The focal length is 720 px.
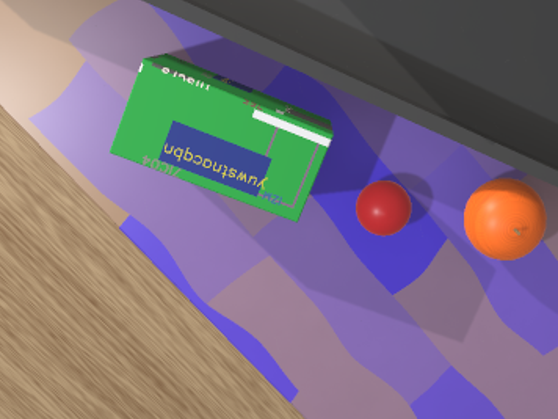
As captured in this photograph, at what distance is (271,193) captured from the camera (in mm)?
495

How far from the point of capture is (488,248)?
52.7 centimetres

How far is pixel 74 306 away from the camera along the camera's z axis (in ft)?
4.830

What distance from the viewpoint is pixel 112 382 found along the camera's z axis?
1.509m

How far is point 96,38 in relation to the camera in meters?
0.551

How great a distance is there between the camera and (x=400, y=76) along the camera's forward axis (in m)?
0.544

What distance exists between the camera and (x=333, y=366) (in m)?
0.609

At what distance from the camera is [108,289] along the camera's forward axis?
1.461m

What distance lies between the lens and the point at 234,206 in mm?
578
